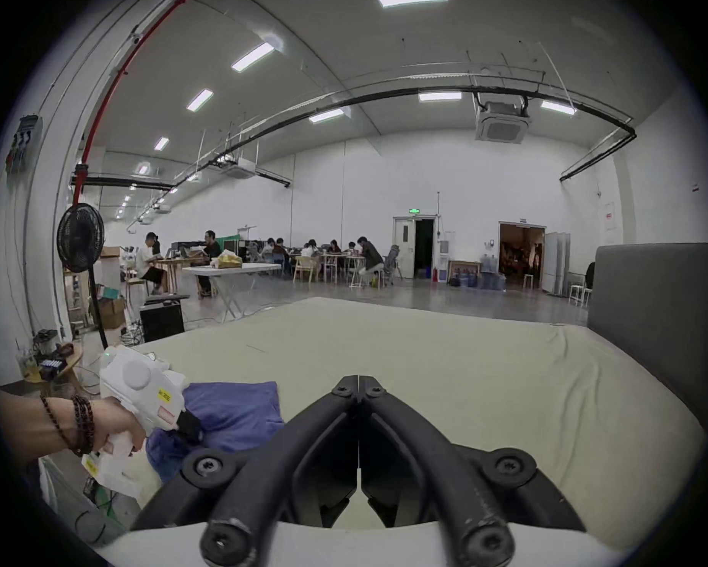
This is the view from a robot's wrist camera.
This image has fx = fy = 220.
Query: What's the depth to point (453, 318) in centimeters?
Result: The estimated depth of point (453, 318) from the camera is 115 centimeters.
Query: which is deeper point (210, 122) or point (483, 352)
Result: Looking at point (210, 122) and point (483, 352), the one further back is point (210, 122).
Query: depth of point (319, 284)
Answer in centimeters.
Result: As far as I can tell, point (319, 284) is 551 centimeters from the camera.
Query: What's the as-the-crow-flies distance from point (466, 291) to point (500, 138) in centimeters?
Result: Point (500, 138) lies at a distance from point (466, 291) of about 376 centimeters.
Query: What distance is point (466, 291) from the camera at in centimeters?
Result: The depth at point (466, 291) is 518 centimeters.
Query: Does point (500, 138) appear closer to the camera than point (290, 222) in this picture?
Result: Yes
